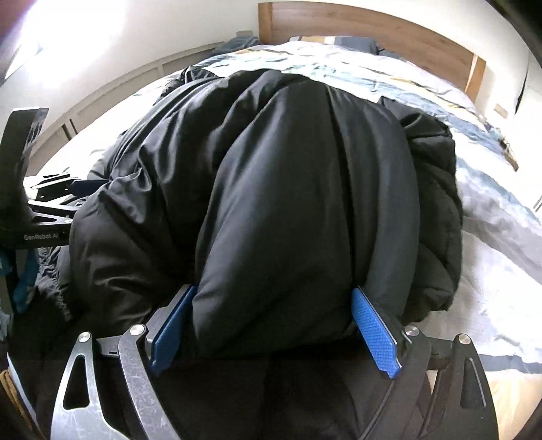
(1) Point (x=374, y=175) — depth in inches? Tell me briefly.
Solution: Roughly 4.2 inches.
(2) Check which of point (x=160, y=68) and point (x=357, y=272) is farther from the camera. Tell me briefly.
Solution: I think point (x=160, y=68).
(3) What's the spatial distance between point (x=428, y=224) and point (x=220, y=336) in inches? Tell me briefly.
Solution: Close to 6.6 inches.
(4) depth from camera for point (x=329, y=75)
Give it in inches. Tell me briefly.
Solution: I'd say 25.2 inches.
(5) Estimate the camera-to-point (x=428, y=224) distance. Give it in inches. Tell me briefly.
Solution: I'd estimate 5.4 inches.
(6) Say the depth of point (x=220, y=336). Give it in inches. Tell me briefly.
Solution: Its depth is about 3.3 inches.
